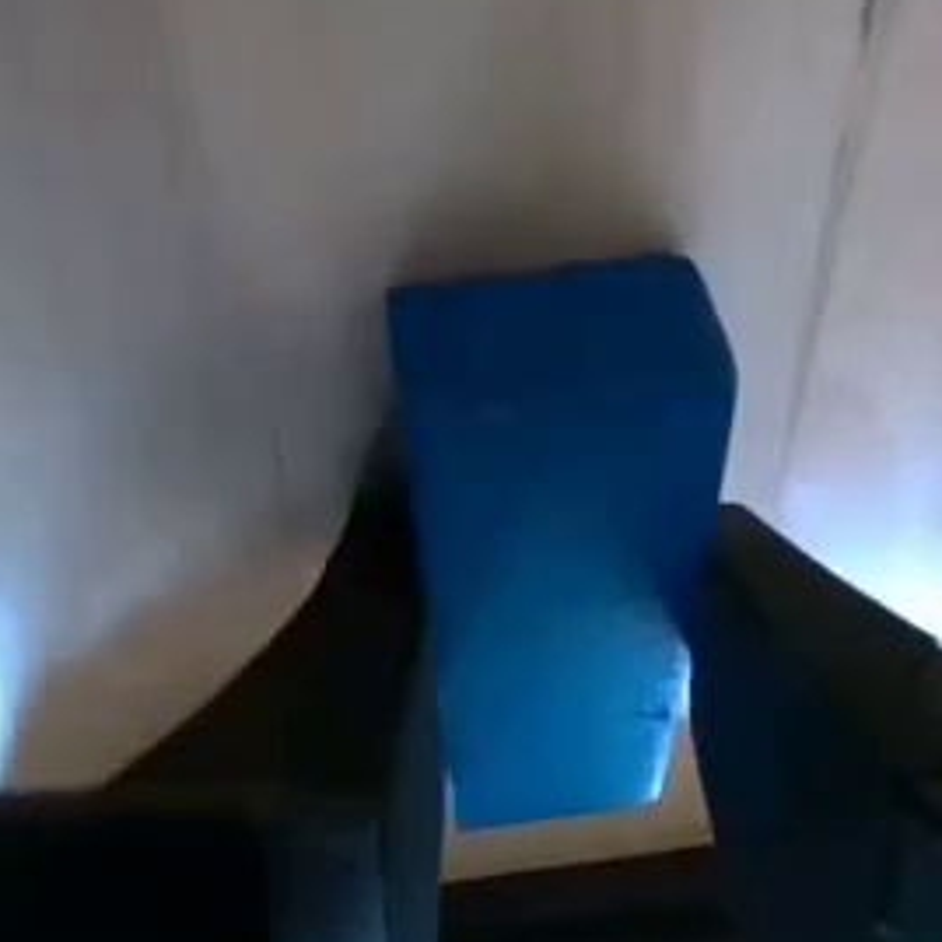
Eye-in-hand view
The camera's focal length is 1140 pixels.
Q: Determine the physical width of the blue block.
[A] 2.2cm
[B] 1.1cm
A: A
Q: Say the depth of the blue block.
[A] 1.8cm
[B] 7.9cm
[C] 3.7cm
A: B
